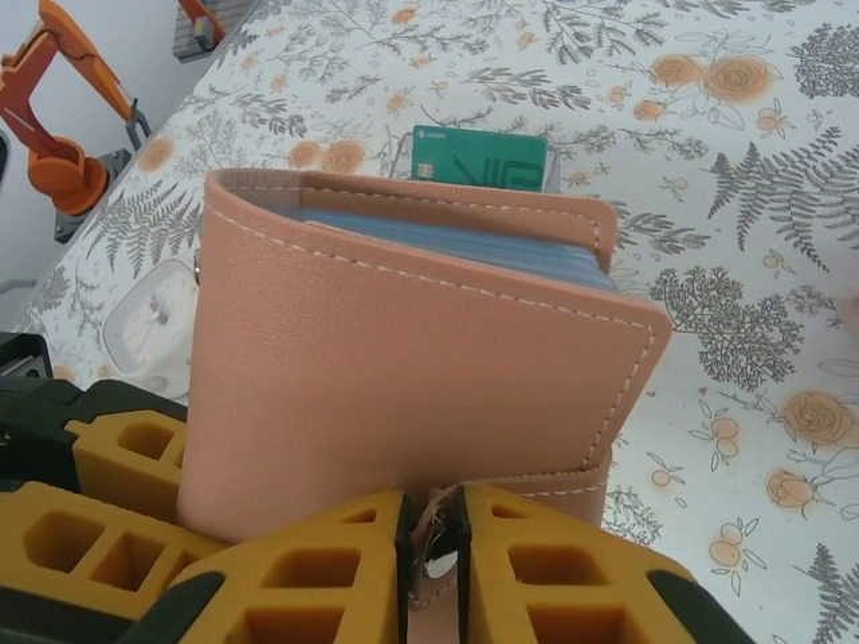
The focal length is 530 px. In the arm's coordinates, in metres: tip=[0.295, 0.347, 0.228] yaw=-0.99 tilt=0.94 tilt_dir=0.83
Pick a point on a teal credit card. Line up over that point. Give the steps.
Teal credit card: at (482, 157)
Going straight down, the gripper lands at: (434, 513)
Offset right in the picture ≈ -0.017 m, after correcting for the viewing angle (in raw pixels, the point is right of the landing spot)
Offset up in the picture ≈ 0.215 m
Picture right, in the arm's axes = (cos(yaw), sin(yaw)) = (cos(-0.99), sin(-0.99)) = (0.549, -0.836)
Picture up, in the arm's axes = (-sin(yaw), cos(yaw)) = (0.836, 0.549)
Move = offset right * picture right + offset up * picture up = -0.017 * (0.549, -0.836) + 0.215 * (0.836, 0.549) = (0.170, 0.132) m
Goal = tip + move = (0.295, 0.347) + (0.170, 0.132) = (0.465, 0.479) m
Distance to move = sqrt(0.170^2 + 0.132^2) = 0.215 m
Lined up already (within 0.02 m)? 0.215 >= 0.02, so no
